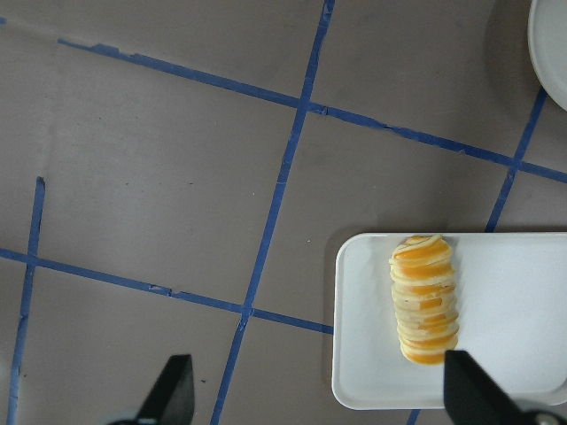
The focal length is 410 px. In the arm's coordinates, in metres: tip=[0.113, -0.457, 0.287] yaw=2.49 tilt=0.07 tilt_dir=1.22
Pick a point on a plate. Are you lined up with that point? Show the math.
Plate: at (510, 289)
Where the gripper would land: (290, 217)
Gap right in the picture ≈ 0.248 m
Gap up in the picture ≈ -0.091 m
Picture right, in the arm's axes = (cos(yaw), sin(yaw)) = (cos(2.49), sin(2.49)) = (-0.795, 0.606)
Picture up, in the arm's axes = (-sin(yaw), cos(yaw)) = (-0.606, -0.795)
Move = gap right · picture right + gap up · picture up = 0.248 · (-0.795, 0.606) + (-0.091) · (-0.606, -0.795) = (-0.142, 0.223) m
New position = tip + move = (0.113, -0.457) + (-0.142, 0.223) = (-0.029, -0.234) m
Length of the move = √((-0.142)² + 0.223²) = 0.264 m
Lined up (within 0.02 m)? 0.264 ≥ 0.02, so no
